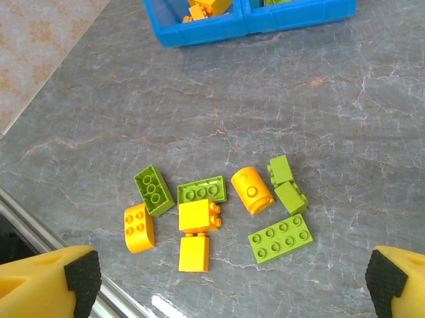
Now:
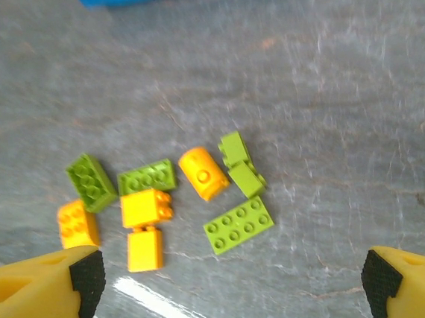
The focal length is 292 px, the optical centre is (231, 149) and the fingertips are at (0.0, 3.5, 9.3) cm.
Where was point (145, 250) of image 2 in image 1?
[195, 253]
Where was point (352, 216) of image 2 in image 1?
[389, 241]
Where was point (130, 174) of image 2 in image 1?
[187, 186]
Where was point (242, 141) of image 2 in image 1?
[289, 163]
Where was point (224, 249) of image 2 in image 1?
[265, 258]
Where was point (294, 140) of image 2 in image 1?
[336, 167]
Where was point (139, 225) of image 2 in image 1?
[191, 230]
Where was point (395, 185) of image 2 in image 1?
out of view
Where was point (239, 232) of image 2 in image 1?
[280, 244]
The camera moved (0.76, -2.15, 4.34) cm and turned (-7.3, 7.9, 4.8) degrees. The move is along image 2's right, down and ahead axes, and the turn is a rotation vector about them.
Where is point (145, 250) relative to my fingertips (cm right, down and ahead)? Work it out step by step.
Same point in image 1: (195, 253)
Lens distortion: small
With the camera's turn undone = (195, 253) rotated by (7.3, -7.9, -4.8) degrees = (163, 219)
Parallax in y = 219 - 250 = -31 px
Pixels from centre = 219 - 149 = 70 px
Depth = (focal length * move down - pixels from centre * move ahead) / parallax = (292 * (-2.15) - 70 * 4.34) / (-31) = (-627.8 - 303.8) / (-31) = -931.6 / (-31) = 30.1 cm
Right of the camera = (x - centre x) * depth / focal length = (145 - 231) * 30.1 / 292 = -8.9 cm
Down from the camera = (y - centre y) * depth / focal length = (250 - 149) * 30.1 / 292 = 10.4 cm
From the fingertips = (right, down, depth) - fingertips = (-8.9, 10.4, 30.1) - (0.0, 3.5, 9.3) = (-8.9, 6.9, 20.8) cm
Between the fingers? no
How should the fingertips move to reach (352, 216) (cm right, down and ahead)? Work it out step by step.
Same point in image 1: (389, 241)
Lens distortion: small
With the camera's turn undone = (389, 241) rotated by (7.3, -7.9, -4.8) degrees = (342, 187)
Parallax in y = 187 - 216 = -29 px
Pixels from centre = 187 - 149 = 38 px
Depth = (focal length * move down - pixels from centre * move ahead) / parallax = (292 * (-2.15) - 38 * 4.34) / (-29) = (-627.8 - 164.92) / (-29) = -792.72 / (-29) = 27.3 cm
Right of the camera = (x - centre x) * depth / focal length = (352 - 231) * 27.3 / 292 = 11.3 cm
Down from the camera = (y - centre y) * depth / focal length = (216 - 149) * 27.3 / 292 = 6.3 cm
From the fingertips = (right, down, depth) - fingertips = (11.3, 6.3, 27.3) - (0.0, 3.5, 9.3) = (11.3, 2.8, 18.0) cm
Between the fingers? no
